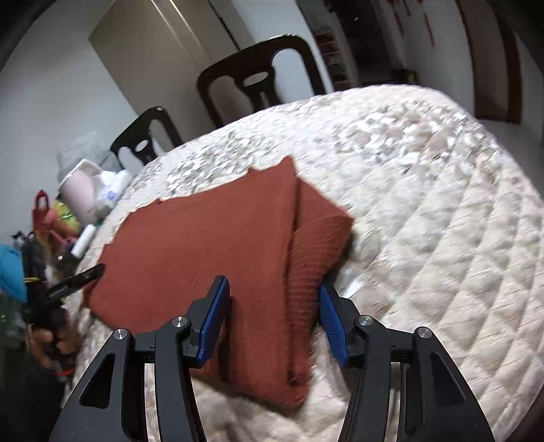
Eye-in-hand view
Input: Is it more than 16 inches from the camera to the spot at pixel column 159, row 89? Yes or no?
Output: Yes
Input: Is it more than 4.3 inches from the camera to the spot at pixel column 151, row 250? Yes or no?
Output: Yes
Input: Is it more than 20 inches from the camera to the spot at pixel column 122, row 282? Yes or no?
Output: No
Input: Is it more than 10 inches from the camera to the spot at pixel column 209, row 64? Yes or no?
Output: Yes
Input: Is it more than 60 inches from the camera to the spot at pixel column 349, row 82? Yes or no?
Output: Yes
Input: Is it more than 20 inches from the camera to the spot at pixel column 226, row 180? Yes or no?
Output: No
